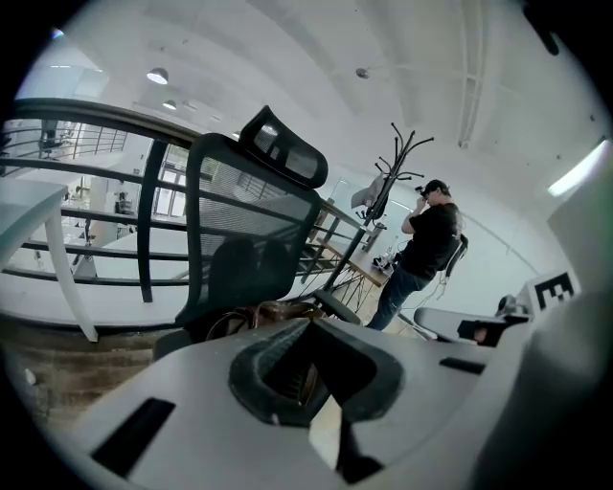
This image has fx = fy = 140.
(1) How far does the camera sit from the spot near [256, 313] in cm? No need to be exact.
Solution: It's about 39 cm away.
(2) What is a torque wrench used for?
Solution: It is used to tighten a bolt or nut to a specific torque.
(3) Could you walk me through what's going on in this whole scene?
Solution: A wide, fisheye view looks past a gripper into a bright white room with a dark mesh office chair close by and a black railing to the left. Further back, a person in a black T-shirt, jeans and a cap stands with hands raised near their face, close to a coat stand. Beyond the railing, more of the building's interior is visible.
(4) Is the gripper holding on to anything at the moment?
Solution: No, the gripper doesn't appear to be holding anything.
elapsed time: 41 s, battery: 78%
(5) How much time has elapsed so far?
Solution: 41 seconds.
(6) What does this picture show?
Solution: It shows a fisheye view from a gripper of an office-like room with a mesh chair, a black railing, a coat stand and a person standing in the background.
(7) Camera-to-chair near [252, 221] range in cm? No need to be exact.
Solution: Maybe 42 cm.
